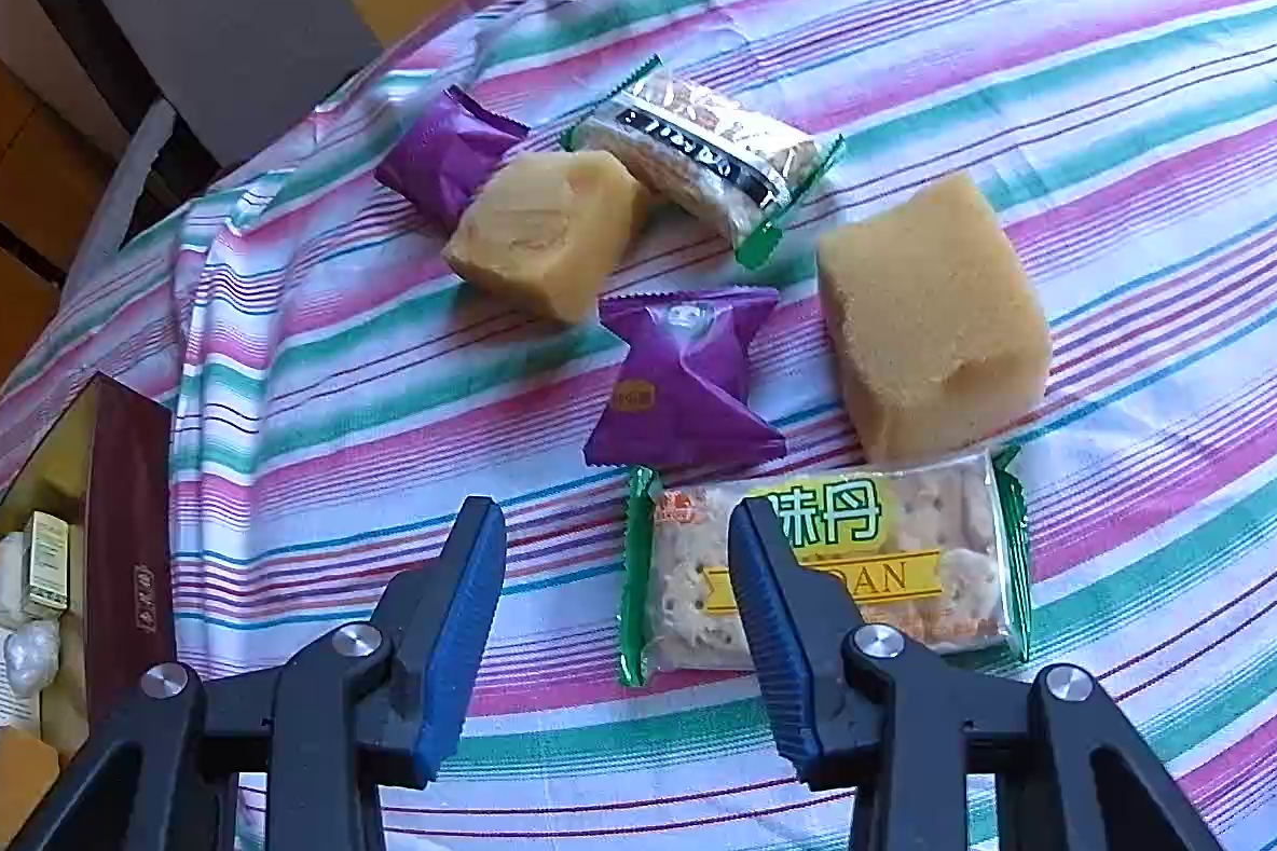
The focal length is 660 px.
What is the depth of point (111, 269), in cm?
47.0
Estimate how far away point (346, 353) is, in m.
0.284
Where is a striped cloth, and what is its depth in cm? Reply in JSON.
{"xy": [1082, 28], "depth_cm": 21.6}
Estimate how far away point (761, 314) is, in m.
0.204
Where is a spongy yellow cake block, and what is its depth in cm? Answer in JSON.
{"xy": [932, 310], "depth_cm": 15.7}
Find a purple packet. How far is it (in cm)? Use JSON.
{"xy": [681, 388], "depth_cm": 17.8}
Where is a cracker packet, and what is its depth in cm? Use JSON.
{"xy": [927, 544], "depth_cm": 14.3}
